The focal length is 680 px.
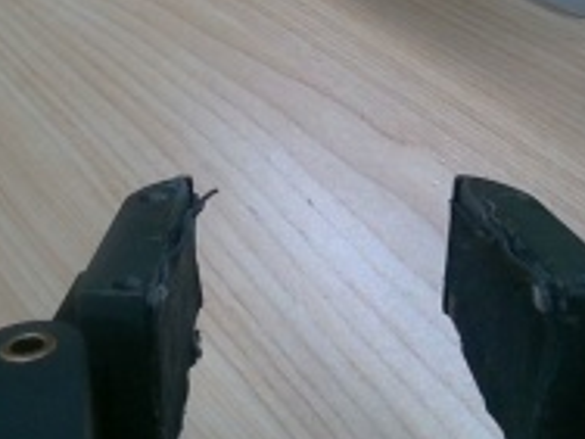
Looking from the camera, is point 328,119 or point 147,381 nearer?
point 147,381

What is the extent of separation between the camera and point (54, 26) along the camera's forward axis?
0.27m

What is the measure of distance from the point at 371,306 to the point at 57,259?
100 mm

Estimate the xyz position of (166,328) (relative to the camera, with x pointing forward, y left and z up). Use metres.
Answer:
(0.077, 0.014, -0.012)

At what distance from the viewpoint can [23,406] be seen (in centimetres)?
6.1

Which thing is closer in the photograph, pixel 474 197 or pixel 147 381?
pixel 147 381

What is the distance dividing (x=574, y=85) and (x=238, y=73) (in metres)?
0.11

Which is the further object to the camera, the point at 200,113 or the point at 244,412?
the point at 200,113

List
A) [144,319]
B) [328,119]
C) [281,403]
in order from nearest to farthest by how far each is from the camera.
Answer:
1. [144,319]
2. [281,403]
3. [328,119]

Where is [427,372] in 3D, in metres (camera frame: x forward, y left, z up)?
(0.174, -0.034, -0.039)

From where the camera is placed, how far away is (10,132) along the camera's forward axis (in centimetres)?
24.4

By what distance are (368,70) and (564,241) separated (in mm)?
153

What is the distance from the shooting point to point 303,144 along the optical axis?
216 millimetres

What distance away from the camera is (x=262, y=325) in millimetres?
189

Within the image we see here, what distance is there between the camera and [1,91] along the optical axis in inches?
10.05

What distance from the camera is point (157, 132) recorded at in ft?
0.76

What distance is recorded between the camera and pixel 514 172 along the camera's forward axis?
0.20 metres

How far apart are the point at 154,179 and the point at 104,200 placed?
18 mm

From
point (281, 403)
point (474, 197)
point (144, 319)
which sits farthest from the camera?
point (281, 403)

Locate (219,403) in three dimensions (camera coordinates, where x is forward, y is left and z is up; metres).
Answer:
(0.181, 0.020, -0.049)

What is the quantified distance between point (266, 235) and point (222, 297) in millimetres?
23

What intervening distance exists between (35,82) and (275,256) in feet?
0.41

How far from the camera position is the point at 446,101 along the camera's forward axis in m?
0.21
